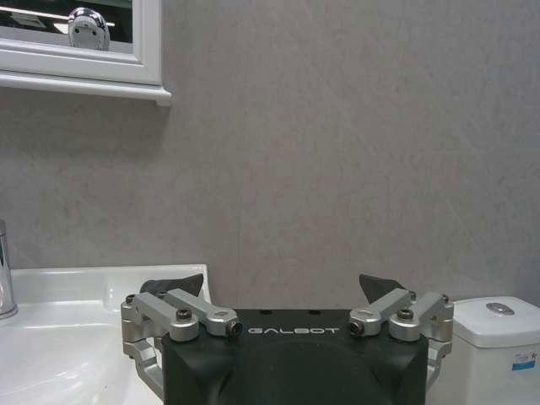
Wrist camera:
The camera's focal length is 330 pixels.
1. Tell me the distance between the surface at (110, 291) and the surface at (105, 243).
around 10.4 centimeters
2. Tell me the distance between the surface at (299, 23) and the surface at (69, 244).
around 69.0 centimeters
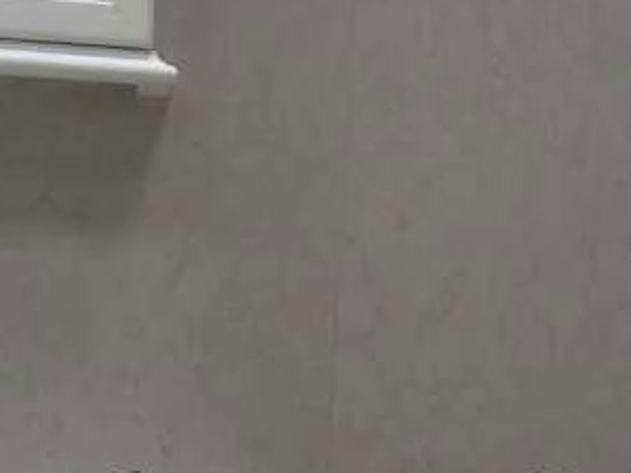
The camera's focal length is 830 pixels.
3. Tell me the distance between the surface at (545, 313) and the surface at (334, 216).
around 22.6 centimeters
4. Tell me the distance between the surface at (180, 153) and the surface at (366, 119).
around 16.5 centimeters
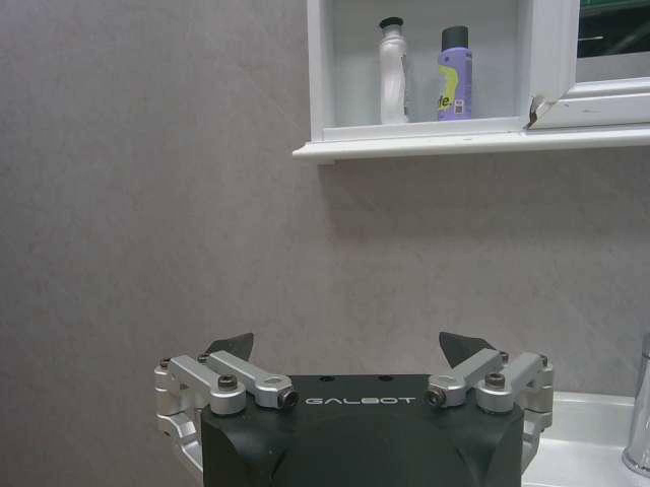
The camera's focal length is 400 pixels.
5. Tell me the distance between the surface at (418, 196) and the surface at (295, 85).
around 26.7 centimeters
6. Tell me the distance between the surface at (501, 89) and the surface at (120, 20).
around 65.3 centimeters
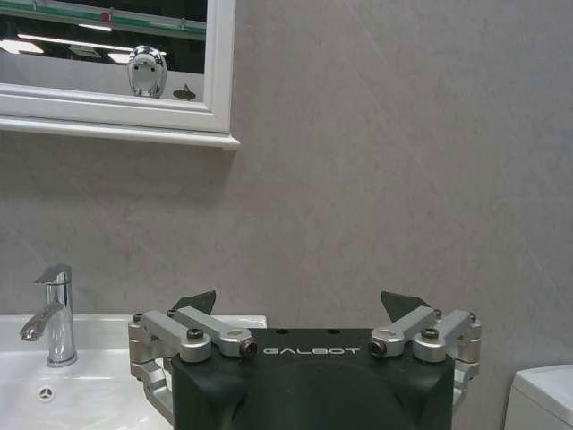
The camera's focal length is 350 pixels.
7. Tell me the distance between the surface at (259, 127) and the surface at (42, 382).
around 61.3 centimeters
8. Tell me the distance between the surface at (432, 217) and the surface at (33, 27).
around 85.1 centimeters
